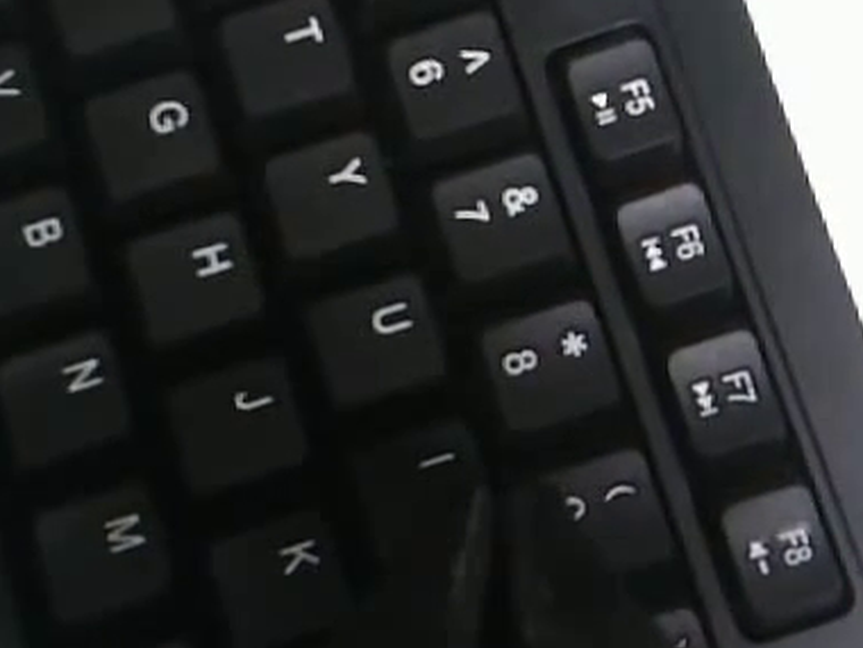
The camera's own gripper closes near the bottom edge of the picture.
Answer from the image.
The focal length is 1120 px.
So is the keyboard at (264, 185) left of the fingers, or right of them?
Left
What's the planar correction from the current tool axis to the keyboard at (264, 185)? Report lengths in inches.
Left 1.1in and up 1.6in
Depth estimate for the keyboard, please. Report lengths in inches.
5.5in
